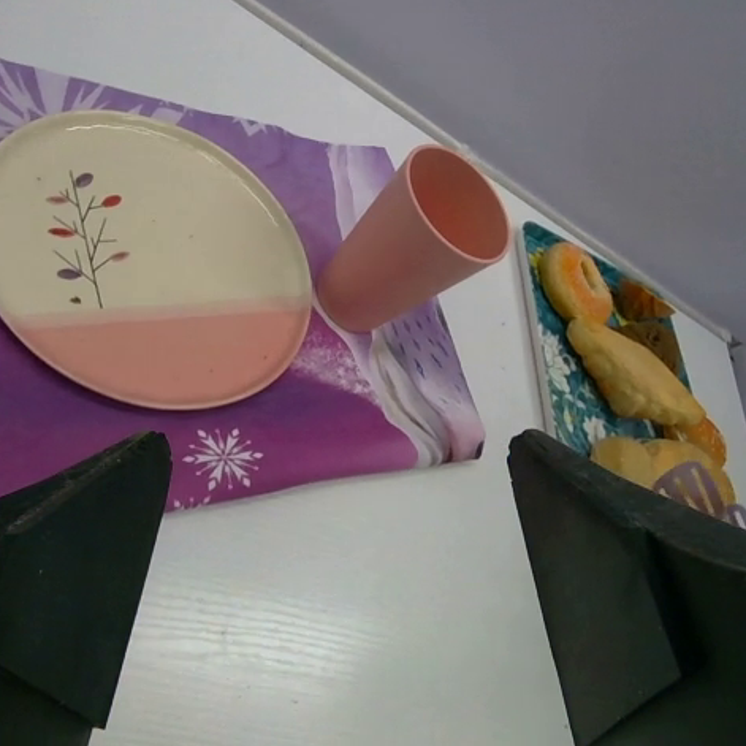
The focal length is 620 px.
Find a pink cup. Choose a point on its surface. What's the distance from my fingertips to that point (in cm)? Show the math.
Where the fingertips would meet: at (339, 443), depth ≈ 14.9 cm
Pink cup: at (417, 255), depth ≈ 37.2 cm
Forward = object depth − fingertip depth = 37.2 − 14.9 = 22.3 cm
Right of the fingertips ≈ 3.8 cm
Down from the fingertips ≈ -8.8 cm
Total distance = √(forward² + right² + down²) = √(22.3² + 3.8² + (-8.8)²) = 24.3 cm
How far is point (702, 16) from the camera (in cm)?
53.9
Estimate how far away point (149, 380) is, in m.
0.346
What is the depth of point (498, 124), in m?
0.655
